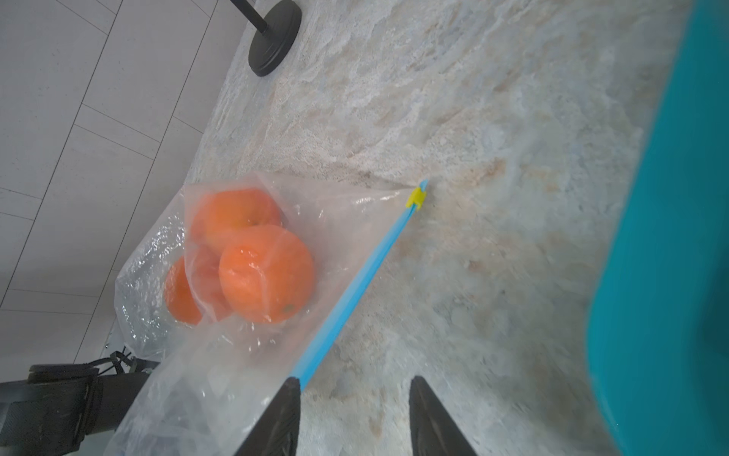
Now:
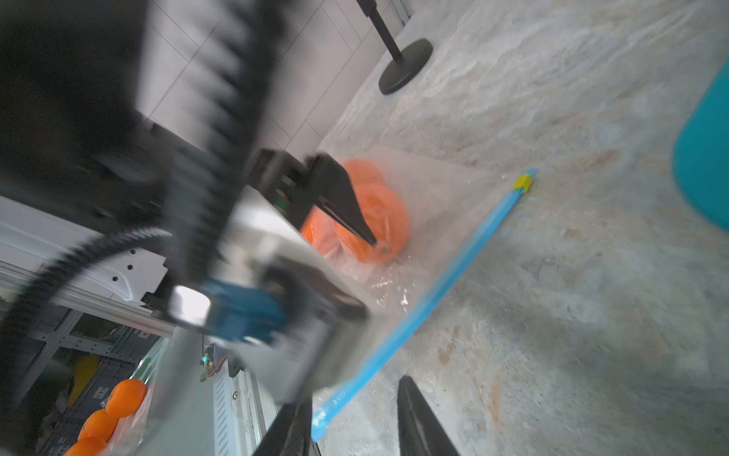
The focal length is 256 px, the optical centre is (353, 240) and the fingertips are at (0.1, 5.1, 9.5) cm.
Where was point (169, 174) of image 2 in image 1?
out of view
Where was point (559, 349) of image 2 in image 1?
[482, 409]
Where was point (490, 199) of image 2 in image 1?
[390, 221]
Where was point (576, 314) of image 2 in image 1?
[491, 366]
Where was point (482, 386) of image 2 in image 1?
out of view
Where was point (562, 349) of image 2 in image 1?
[484, 409]
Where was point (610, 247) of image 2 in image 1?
[512, 283]
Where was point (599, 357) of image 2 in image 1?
[519, 417]
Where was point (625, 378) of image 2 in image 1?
[544, 439]
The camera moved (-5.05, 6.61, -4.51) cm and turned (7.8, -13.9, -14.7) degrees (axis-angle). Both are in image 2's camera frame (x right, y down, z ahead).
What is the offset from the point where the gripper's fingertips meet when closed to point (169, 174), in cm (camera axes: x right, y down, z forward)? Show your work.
Match in image 1: out of view, so can't triangulate
Depth by eye ≈ 12.8 cm
Right of the camera ≈ -9.2 cm
Down from the camera ≈ -3.1 cm
From the fingertips = (right, down, depth) − fingertips = (-9.2, -3.1, 12.8) − (0.1, 5.1, 9.5) = (-9.3, -8.2, 3.3) cm
If I closed now, would that point be between the fingertips? no
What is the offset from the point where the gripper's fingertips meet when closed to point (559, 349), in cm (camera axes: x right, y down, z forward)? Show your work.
Match in image 1: (482, 409)
Lens distortion: small
Corrected for the turn = (482, 409) rotated by (-7.8, 13.9, 14.7) degrees = (525, 545)
Shift in y = 545 − 349 = 196 px
Pixels from centre = 545 − 240 = 305 px
Depth = (focal length × move down − pixels from centre × move ahead) ÷ shift = (256 × 6.61 − 305 × (-4.51)) ÷ 196 = (1692.16 − (-1375.55)) ÷ 196 = 3067.71 ÷ 196 = 15.7 cm
Right of the camera ≈ 12.7 cm
Down from the camera ≈ 6.2 cm
From the fingertips = (right, down, depth) − fingertips = (12.7, 6.2, 15.7) − (0.1, 5.1, 9.5) = (12.6, 1.1, 6.2) cm
If I closed now, would that point be between the fingertips? no
